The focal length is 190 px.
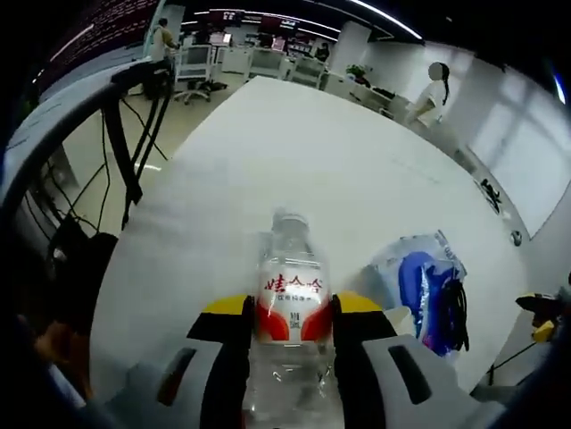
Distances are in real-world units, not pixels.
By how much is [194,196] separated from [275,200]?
0.318ft

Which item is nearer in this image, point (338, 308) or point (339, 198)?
point (338, 308)

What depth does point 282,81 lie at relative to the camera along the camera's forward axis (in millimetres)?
760

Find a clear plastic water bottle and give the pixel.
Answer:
(289, 295)

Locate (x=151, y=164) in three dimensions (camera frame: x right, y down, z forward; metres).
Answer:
(-1.209, -0.434, 1.252)

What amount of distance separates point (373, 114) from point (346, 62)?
5294 mm

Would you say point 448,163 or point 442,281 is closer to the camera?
point 442,281

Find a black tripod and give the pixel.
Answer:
(117,139)

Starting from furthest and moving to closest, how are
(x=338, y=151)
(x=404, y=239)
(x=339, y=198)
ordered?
1. (x=338, y=151)
2. (x=339, y=198)
3. (x=404, y=239)

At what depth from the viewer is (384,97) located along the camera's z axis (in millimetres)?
2530

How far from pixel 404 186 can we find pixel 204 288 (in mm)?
410

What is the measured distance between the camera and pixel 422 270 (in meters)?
0.19

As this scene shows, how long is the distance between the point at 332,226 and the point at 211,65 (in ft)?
9.42

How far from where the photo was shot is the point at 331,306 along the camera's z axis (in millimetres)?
98

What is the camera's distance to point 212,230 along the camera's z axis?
17.9 cm

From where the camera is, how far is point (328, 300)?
0.321ft

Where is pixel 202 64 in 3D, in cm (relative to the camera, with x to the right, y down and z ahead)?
(-117.8, -195.9, 168.1)

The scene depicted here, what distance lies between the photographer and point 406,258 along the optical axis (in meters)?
0.21

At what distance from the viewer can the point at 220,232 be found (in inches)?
7.06
